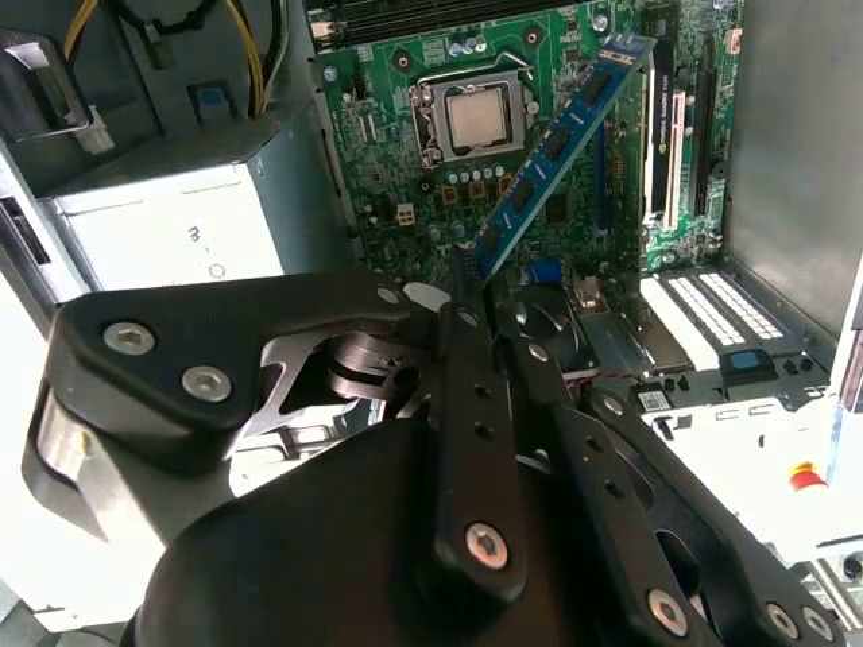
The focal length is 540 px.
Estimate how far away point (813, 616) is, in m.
0.082
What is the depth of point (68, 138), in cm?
23.8
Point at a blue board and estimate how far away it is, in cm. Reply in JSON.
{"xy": [622, 57], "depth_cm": 14.6}
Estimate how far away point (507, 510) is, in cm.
7.2
